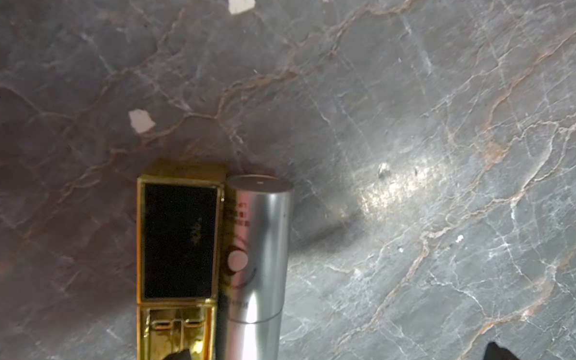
Which one is less deep in the scene, the surface at [376, 269] or the surface at [144, 332]? -> surface at [144, 332]
I need the actual distance from the surface at [230, 17] to the surface at [144, 332], not the on-screen one. (Unit: inches) Just the number. -> 3.8
So how far away from us is the surface at [7, 56] in this picture (inches)? Just the number. -> 4.2
How long would a straight line from the surface at [267, 112] to the surface at [166, 75] be (inches)? Just the number. -> 1.3
what depth is the surface at [166, 75] at
(Unit: inches) Just the number. -> 4.4
Find the depth of the surface at [267, 112]. (Unit: inches) Just the number. -> 4.7
What's the depth to the surface at [230, 17] (inches)? Just the number. -> 4.3
What's the camera depth reading for the surface at [93, 18] (inches)? Just the number. -> 4.2
